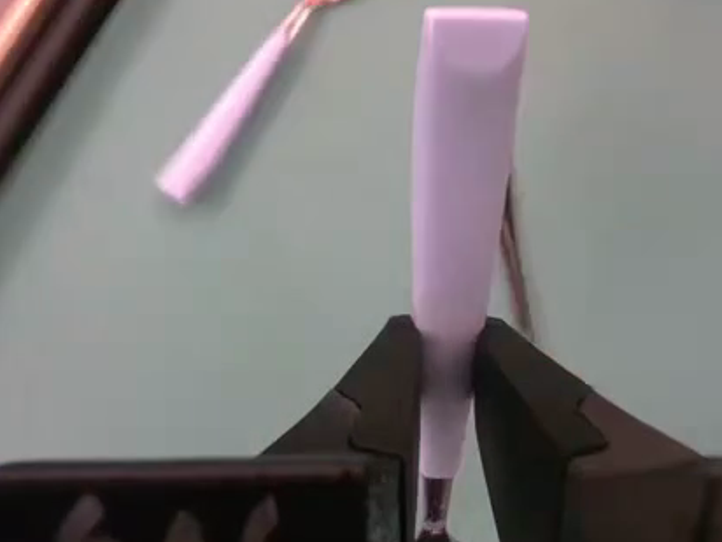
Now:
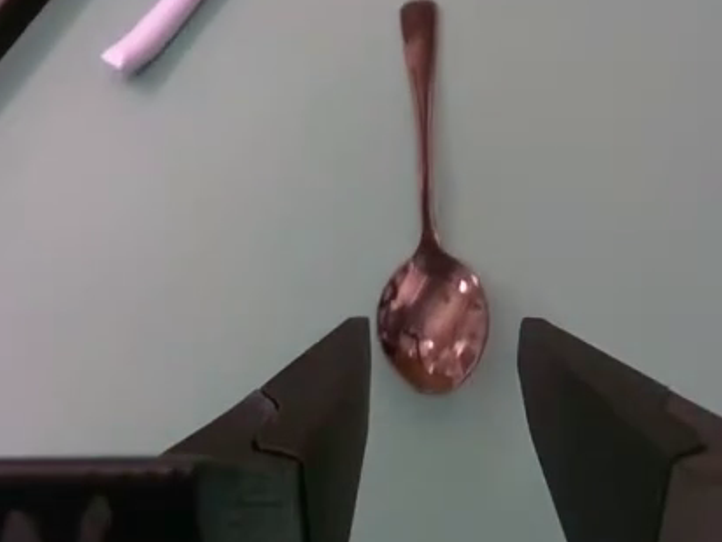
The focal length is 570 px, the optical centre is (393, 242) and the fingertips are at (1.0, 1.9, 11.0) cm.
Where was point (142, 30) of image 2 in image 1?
[196, 151]
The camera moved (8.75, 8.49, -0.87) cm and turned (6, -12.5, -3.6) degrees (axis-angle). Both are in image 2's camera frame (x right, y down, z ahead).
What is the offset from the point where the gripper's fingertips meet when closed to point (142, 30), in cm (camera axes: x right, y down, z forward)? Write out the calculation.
Same point in image 1: (196, 151)
Lens distortion: small
With the camera's turn undone = (196, 151) rotated by (-6, 12.5, 3.6) degrees = (333, 207)
Parallax in x = 333 − 142 = 191 px
Pixels from centre = 333 − 393 = -60 px
Depth = (focal length × move right − pixels from centre × move ahead) ÷ parallax = (570 × 8.75 − (-60) × (-0.87)) ÷ 191 = (4987.5 − 52.2) ÷ 191 = 4935.3 ÷ 191 = 25.8 cm
Right of the camera = (x − centre x) × depth ÷ focal length = (142 − 393) × 25.8 ÷ 570 = -11.4 cm
Down from the camera = (y − centre y) × depth ÷ focal length = (30 − 242) × 25.8 ÷ 570 = -9.6 cm
Offset = (right, down, depth) − fingertips = (-11.4, -9.6, 25.8) − (1.0, 1.9, 11.0) = (-12.4, -11.5, 14.8) cm
Between the fingers? no
